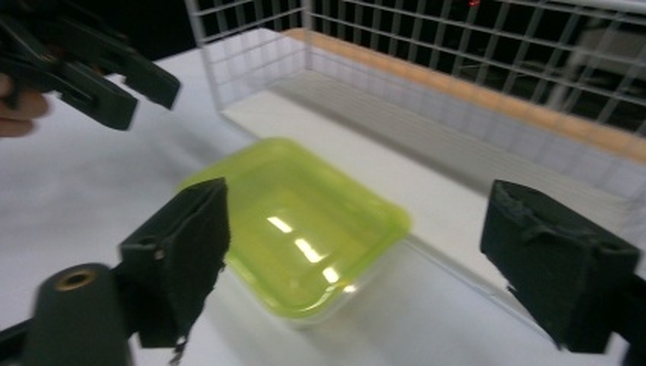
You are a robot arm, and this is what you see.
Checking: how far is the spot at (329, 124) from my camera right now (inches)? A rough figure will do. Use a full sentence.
The spot at (329, 124) lies at roughly 15 in from the camera.

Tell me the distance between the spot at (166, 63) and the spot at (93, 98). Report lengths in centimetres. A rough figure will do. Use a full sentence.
Between the spot at (166, 63) and the spot at (93, 98), the distance is 40 cm.

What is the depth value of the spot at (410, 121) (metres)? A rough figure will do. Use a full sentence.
Along the camera's viewing axis, the spot at (410, 121) is 0.38 m out.

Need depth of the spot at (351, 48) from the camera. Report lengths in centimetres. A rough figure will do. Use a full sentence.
The spot at (351, 48) sits 53 cm from the camera.

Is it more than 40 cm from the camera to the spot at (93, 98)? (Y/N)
N

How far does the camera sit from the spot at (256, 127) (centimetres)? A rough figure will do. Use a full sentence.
In this image, the depth of the spot at (256, 127) is roughly 37 cm.

